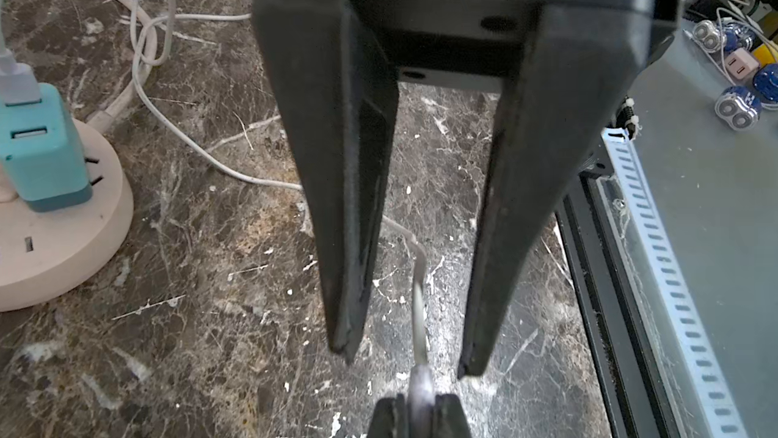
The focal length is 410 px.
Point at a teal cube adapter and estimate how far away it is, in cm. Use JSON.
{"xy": [33, 127], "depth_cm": 18.6}
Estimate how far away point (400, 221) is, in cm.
31.5
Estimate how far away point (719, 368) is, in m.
0.348
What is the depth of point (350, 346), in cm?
10.6
